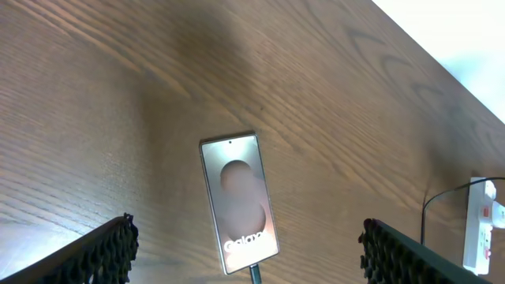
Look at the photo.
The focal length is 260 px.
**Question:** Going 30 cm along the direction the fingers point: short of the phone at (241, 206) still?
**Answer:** No

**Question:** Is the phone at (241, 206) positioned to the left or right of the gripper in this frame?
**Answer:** Left

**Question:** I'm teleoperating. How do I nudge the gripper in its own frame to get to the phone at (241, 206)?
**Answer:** 1.7 cm left, then 14.2 cm down, then 18.4 cm forward

